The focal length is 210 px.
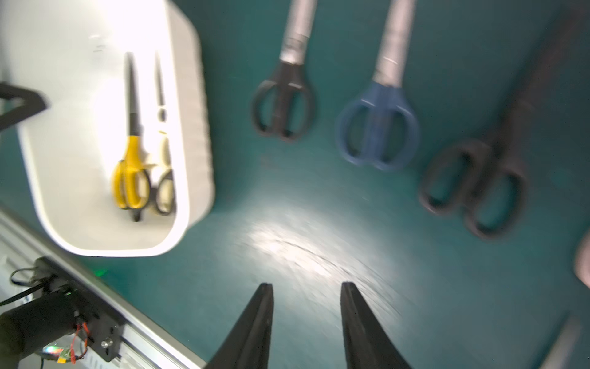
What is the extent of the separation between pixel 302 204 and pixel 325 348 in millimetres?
142

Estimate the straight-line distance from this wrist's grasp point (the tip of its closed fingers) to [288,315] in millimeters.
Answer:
155

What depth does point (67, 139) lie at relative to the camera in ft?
0.741

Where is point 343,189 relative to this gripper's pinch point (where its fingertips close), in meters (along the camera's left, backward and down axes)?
(-0.047, -0.109, -0.044)

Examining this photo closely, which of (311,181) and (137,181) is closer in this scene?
(311,181)

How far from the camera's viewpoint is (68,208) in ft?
0.725

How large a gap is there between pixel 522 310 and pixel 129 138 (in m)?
0.415

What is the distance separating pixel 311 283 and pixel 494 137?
0.662ft

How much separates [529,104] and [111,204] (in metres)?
0.426

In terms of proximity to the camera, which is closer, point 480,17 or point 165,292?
point 480,17

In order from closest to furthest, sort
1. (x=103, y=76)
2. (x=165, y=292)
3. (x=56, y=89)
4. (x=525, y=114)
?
1. (x=525, y=114)
2. (x=56, y=89)
3. (x=103, y=76)
4. (x=165, y=292)

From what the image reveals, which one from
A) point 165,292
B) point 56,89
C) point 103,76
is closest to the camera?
point 56,89

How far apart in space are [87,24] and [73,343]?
431 millimetres

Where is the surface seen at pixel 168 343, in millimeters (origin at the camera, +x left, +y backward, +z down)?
(169, -275, 199)

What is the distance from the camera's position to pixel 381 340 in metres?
0.057

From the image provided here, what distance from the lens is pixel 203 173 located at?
0.708 feet

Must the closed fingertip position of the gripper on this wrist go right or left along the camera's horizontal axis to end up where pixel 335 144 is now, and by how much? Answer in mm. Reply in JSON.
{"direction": "right", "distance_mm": 39}

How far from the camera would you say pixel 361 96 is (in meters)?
0.191

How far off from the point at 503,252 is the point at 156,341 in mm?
404

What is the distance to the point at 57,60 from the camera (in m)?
0.209

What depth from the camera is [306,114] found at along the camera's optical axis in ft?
0.684

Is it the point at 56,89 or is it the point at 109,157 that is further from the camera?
the point at 109,157

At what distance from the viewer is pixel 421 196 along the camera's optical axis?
18.3cm

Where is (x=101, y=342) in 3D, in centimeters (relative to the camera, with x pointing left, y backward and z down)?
(28.6, -30.5, 22.0)

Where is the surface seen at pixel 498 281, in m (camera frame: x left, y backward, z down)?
(-0.170, -0.172, 0.077)

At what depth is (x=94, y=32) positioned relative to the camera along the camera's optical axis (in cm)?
22.7

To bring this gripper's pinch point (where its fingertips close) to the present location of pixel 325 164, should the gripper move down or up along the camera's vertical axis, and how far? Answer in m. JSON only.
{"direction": "up", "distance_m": 0.068}
